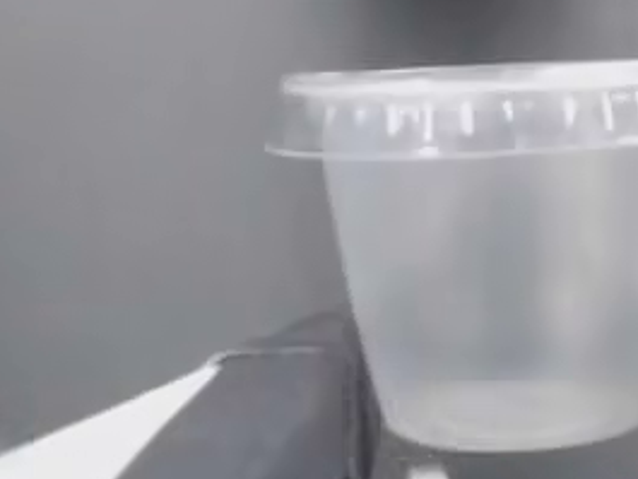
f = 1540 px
which nearer the spot at pixel (321, 15) vs the spot at pixel (408, 460):
spot at pixel (408, 460)
range to the spot at pixel (186, 302) (centimeters):
39.1
sensor-to-spot at pixel (400, 3) distance (centimeters):
46.2
measured depth of the spot at pixel (415, 20) (centimeters):
45.5
